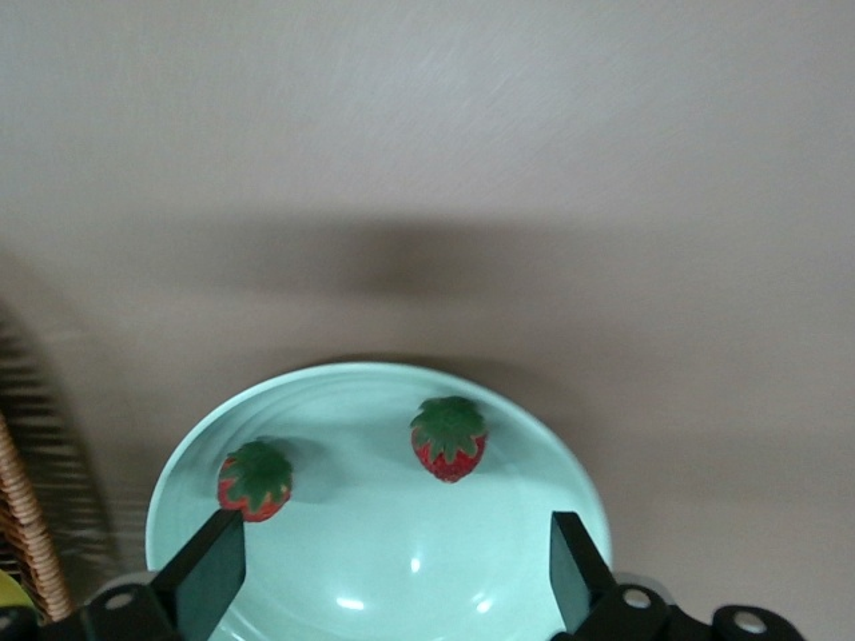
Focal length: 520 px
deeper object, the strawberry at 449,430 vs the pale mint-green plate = the pale mint-green plate
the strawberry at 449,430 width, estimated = 3.1 centimeters
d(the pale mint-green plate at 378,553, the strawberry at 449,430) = 8.4 centimeters
